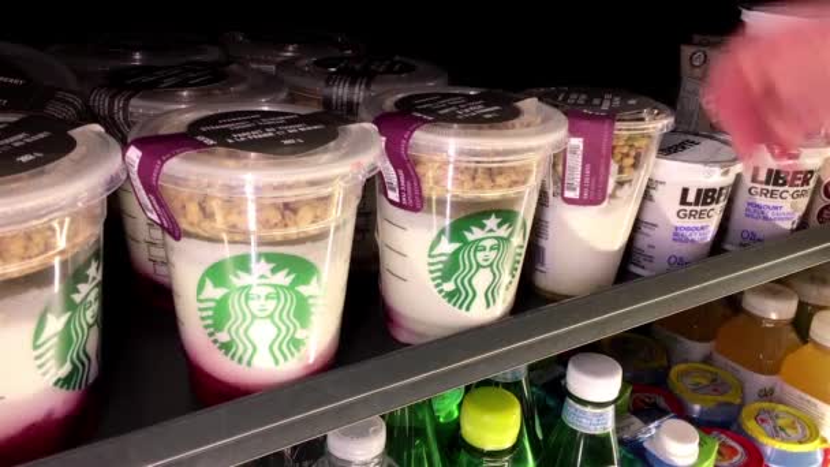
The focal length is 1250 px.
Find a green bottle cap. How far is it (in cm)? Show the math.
Location: (490, 418)
Opposite edges: (486, 387), (494, 449)
Size in the image = sqrt((494 - 486)^2 + (449 - 387)^2) = 63 px
True size: about 3.2 cm
Depth = focal length * true size / size in the image = 1250 * 3.2 / 63 = 63.5 cm
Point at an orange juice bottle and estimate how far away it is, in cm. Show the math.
Location: (759, 339)
Opposite edges: (744, 402), (776, 284)
Size in the image = sqrt((776 - 744)^2 + (402 - 284)^2) = 122 px
True size: about 7.6 cm
Depth = focal length * true size / size in the image = 1250 * 7.6 / 122 = 77.9 cm
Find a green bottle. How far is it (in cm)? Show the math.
Location: (448, 419)
Opposite edges: (447, 458), (451, 389)
Size in the image = sqrt((451 - 447)^2 + (458 - 389)^2) = 69 px
True size: about 3.8 cm
Depth = focal length * true size / size in the image = 1250 * 3.8 / 69 = 68.8 cm
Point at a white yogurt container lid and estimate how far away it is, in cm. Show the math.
Location: (266, 150)
Opposite edges: (133, 139), (378, 153)
Size in the image = sqrt((378 - 133)^2 + (153 - 139)^2) = 245 px
True size: about 10.4 cm
Depth = focal length * true size / size in the image = 1250 * 10.4 / 245 = 53.1 cm
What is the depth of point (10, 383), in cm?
50.4
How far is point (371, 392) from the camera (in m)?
0.546
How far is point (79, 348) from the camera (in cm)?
52.9
